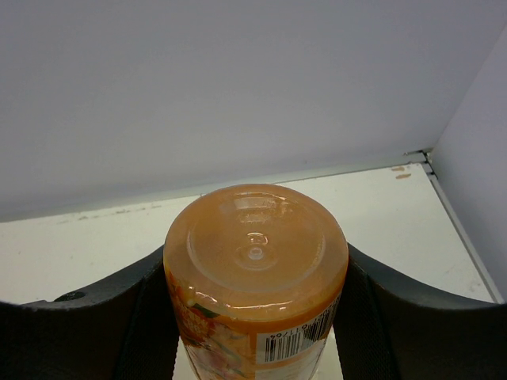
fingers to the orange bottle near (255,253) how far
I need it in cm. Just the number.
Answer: 4.8
